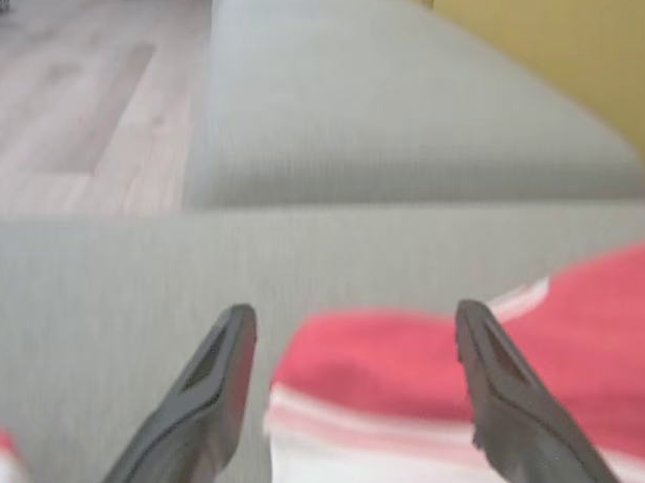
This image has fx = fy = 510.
From the camera, how far is the surface at (642, 215)?
about 37.1 cm

From the camera, how far is the surface at (296, 340)?
about 20.5 cm

From the camera, how far is the surface at (507, 228)?
about 34.5 cm

From the camera, how far is the surface at (116, 286)?
about 27.8 cm

From the camera, how far is the surface at (314, 412)?
about 18.5 cm

From the camera, how far is the surface at (296, 107)?
about 59.5 cm

Along the viewing direction, how far away is the surface at (3, 465)?
about 15.8 cm

Please compute the straight-line distance between the surface at (642, 215) and the surface at (116, 286).
about 36.6 cm

